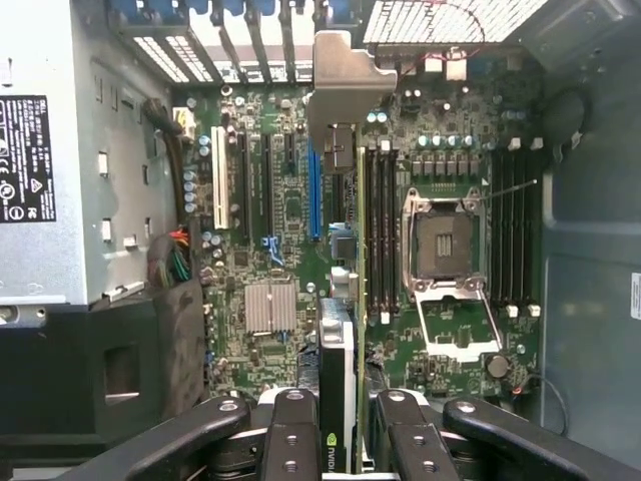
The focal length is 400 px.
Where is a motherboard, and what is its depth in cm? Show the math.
Position in the image: (446, 144)
Endpoints: (191, 231), (539, 224)
Size in the image = √((539 − 191)² + (231 − 224)²) = 348 px
Actual size ≈ 31.1 cm
Depth = focal length × actual size ÷ size in the image = 400 × 31.1 ÷ 348 = 35.7 cm
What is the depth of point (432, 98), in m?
0.35
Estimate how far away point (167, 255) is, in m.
0.29
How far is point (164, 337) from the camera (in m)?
0.25
